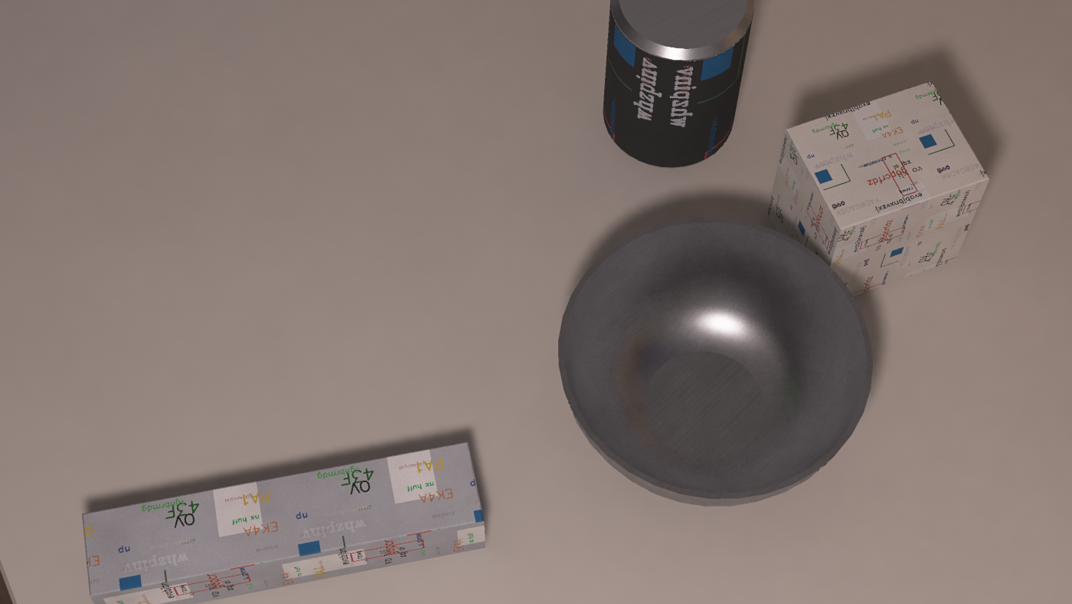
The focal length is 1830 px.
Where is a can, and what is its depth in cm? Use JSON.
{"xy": [674, 77], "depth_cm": 94.2}
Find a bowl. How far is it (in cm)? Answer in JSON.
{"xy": [714, 361], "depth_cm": 96.2}
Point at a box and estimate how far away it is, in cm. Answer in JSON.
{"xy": [879, 188], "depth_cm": 91.8}
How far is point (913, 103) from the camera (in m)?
0.94
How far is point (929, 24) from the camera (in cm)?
107.1
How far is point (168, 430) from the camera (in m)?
0.95
